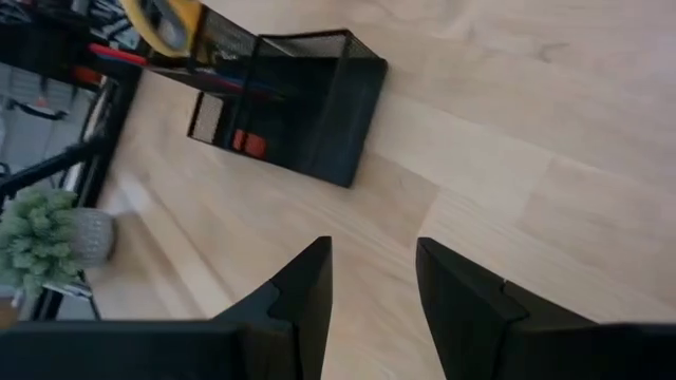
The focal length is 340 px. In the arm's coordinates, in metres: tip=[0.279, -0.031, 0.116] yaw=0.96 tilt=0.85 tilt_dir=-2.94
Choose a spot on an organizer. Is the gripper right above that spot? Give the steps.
Organizer: pixel (285, 106)
Where the gripper would land: (489, 251)
Error right in the image: about -0.173 m
Error up in the image: about 0.139 m
Image right, in the arm's axes = (cos(yaw), sin(yaw)) = (cos(0.96), sin(0.96)) = (0.574, 0.819)
Image up, in the arm's axes = (-sin(yaw), cos(yaw)) = (-0.819, 0.574)
Move = error right * image right + error up * image up = -0.173 * (0.574, 0.819) + 0.139 * (-0.819, 0.574) = (-0.213, -0.062) m
New position = tip + move = (0.279, -0.031) + (-0.213, -0.062) = (0.066, -0.093) m
Length of the move = sqrt((-0.213)^2 + (-0.062)^2) = 0.222 m
Lined up (within 0.02 m)? 0.222 >= 0.02, so no
